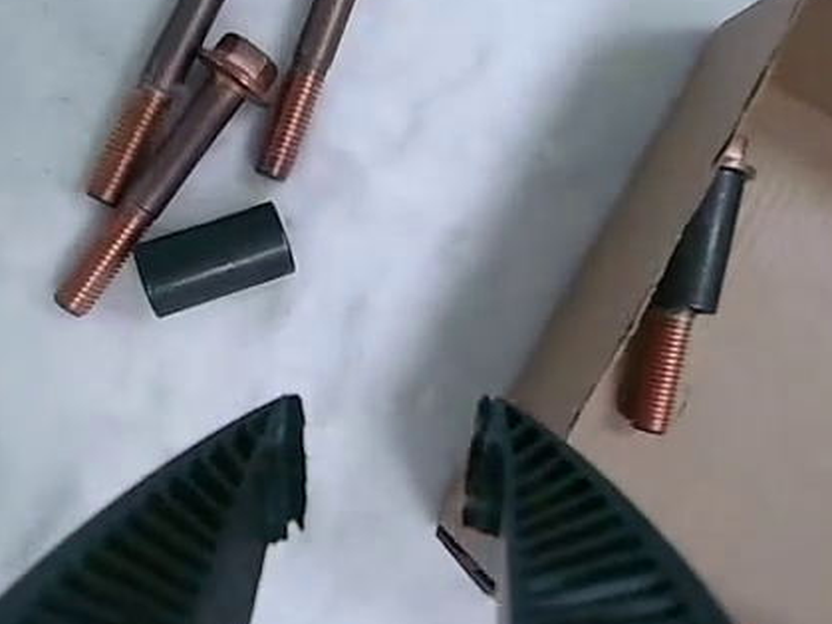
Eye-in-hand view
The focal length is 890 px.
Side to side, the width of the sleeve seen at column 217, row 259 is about 1.8 cm.
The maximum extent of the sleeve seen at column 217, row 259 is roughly 3.5 cm.
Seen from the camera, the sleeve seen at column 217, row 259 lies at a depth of 20.8 cm.
